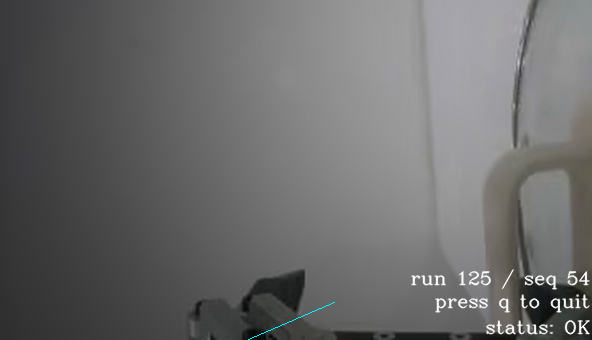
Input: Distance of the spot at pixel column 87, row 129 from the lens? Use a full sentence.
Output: The estimated depth of the spot at pixel column 87, row 129 from the camera is 565 mm.
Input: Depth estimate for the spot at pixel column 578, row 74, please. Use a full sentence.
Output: The camera's distance to the spot at pixel column 578, row 74 comes out to 224 mm.
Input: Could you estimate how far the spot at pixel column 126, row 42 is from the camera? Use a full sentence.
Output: The spot at pixel column 126, row 42 sits 542 mm from the camera.
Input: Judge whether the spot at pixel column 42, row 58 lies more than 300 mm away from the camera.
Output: Yes
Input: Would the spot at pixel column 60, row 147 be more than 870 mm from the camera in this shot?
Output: No
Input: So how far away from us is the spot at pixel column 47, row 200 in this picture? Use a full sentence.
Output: The spot at pixel column 47, row 200 lies at roughly 584 mm from the camera.
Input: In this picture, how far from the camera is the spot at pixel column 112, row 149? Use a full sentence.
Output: From the lens, the spot at pixel column 112, row 149 is about 570 mm away.
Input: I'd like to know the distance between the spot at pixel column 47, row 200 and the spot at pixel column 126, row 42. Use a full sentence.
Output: The segment joining the spot at pixel column 47, row 200 and the spot at pixel column 126, row 42 has a length of 181 mm.
